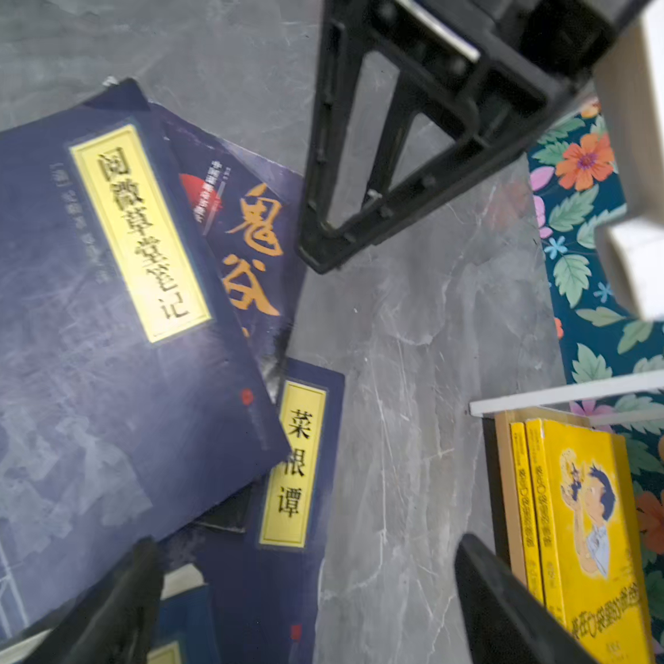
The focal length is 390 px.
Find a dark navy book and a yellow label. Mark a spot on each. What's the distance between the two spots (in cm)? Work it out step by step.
Dark navy book: pixel (93, 408), depth ≈ 17.1 cm
Yellow label: pixel (112, 164), depth ≈ 18.3 cm
Gap in the image plane ≈ 10.6 cm
Depth gap = 18.3 − 17.1 = 1.2 cm
Straight-line distance = √(gap in the image plane² + depth gap²) = √(10.6² + 1.2²) = 10.7 cm
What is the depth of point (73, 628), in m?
0.065
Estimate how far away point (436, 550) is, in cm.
32.2
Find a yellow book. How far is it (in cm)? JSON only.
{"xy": [522, 470], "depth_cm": 34.5}
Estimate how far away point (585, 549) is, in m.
0.334
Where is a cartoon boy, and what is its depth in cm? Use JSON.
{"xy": [587, 492], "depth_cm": 35.6}
